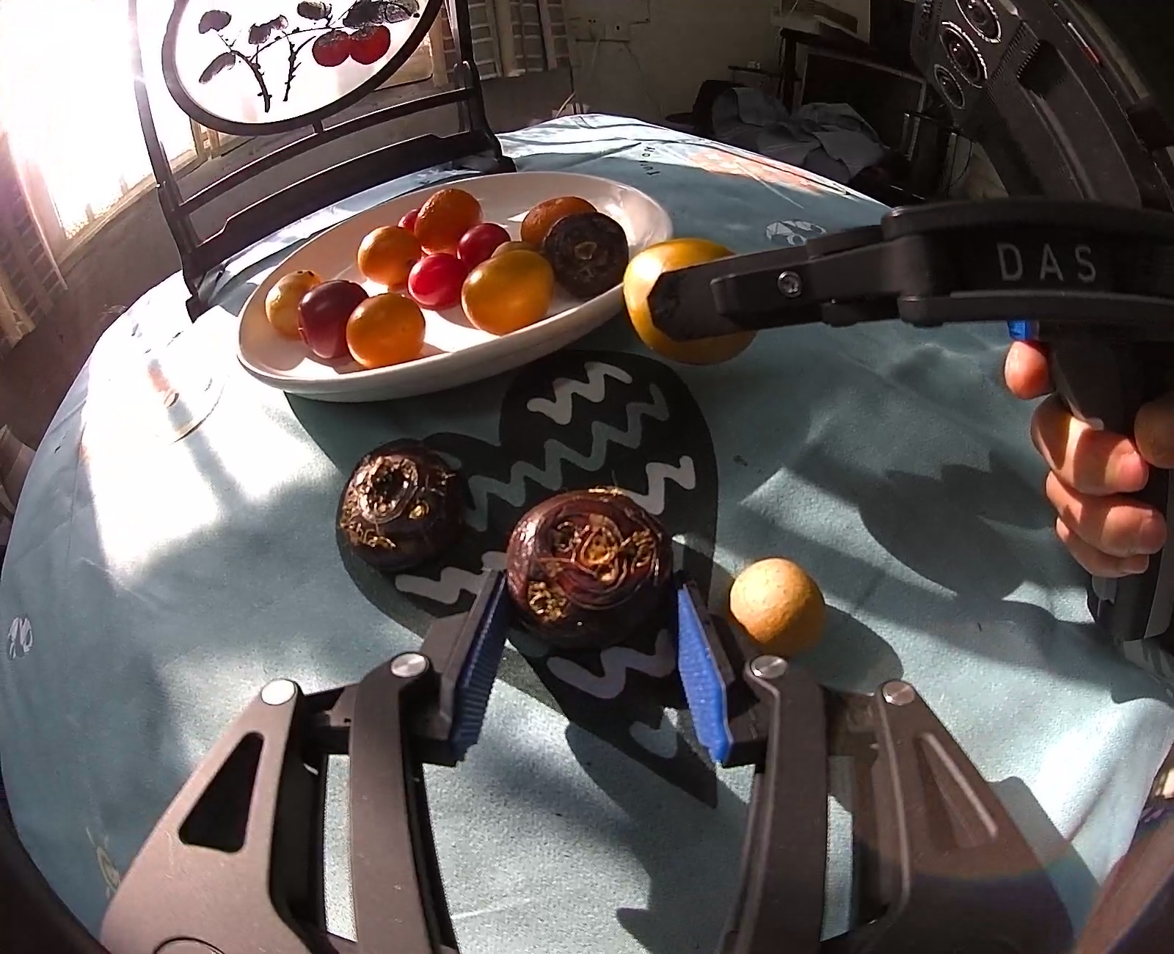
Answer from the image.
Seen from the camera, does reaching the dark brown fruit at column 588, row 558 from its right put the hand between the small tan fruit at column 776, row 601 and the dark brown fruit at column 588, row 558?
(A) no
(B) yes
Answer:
(B) yes
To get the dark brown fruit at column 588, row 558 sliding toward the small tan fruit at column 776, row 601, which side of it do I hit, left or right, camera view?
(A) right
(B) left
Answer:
(B) left
